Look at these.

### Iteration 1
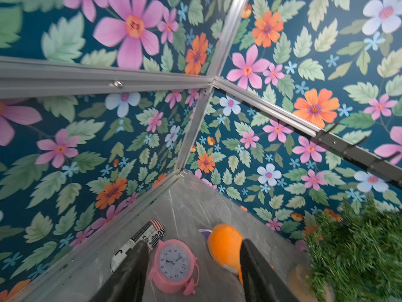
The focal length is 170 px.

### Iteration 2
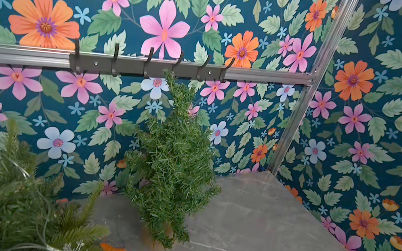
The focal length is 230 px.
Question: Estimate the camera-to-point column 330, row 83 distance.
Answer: around 835 millimeters

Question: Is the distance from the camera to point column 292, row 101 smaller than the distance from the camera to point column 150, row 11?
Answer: nope

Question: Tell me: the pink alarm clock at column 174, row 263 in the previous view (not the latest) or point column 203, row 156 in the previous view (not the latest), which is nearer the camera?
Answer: the pink alarm clock at column 174, row 263 in the previous view (not the latest)

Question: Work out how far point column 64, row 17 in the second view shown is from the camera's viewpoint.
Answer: around 454 millimeters

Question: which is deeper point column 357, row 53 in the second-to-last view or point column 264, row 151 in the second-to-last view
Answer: point column 264, row 151 in the second-to-last view

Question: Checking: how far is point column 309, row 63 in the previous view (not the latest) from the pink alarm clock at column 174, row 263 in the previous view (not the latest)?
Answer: around 657 millimeters

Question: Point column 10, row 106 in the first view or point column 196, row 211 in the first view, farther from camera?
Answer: point column 196, row 211 in the first view

